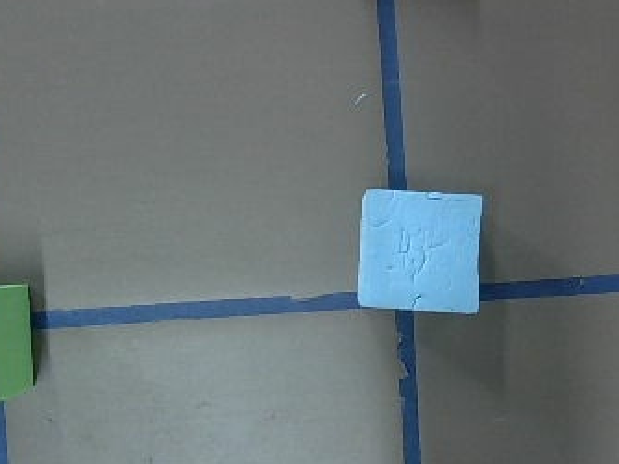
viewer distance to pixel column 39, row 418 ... 0.498 metres
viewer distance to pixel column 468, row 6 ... 0.486 metres
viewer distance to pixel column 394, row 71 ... 0.488 metres
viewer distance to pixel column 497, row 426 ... 0.481 metres
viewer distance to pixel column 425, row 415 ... 0.483 metres
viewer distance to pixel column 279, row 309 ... 0.490 metres
